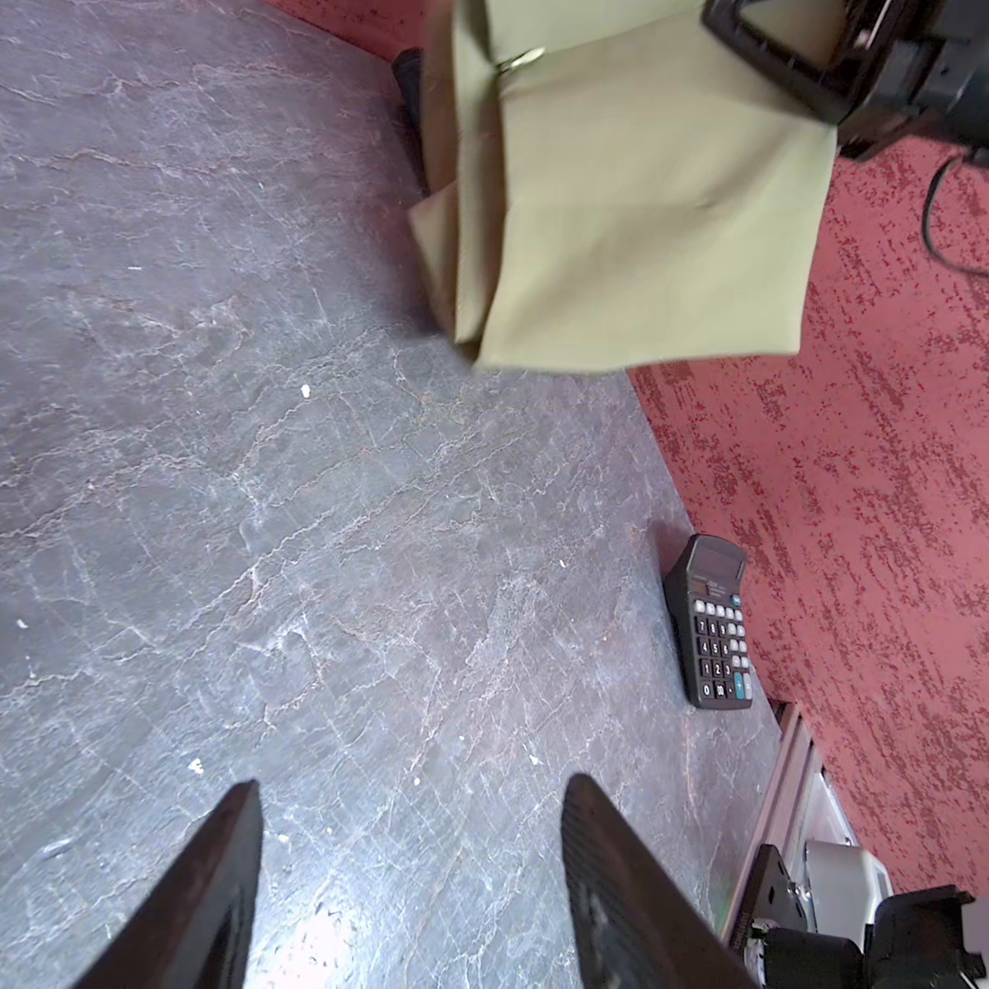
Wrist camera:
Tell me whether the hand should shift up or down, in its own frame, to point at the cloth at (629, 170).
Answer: up
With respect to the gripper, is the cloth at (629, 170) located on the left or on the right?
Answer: right
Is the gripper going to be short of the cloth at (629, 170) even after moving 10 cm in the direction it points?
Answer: yep
